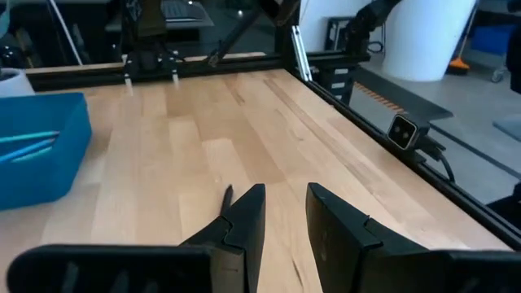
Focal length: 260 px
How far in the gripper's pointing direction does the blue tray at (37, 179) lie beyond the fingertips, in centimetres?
16.5 centimetres

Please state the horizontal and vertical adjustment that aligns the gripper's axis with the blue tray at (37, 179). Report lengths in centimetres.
left 26.3 centimetres, then down 7.6 centimetres

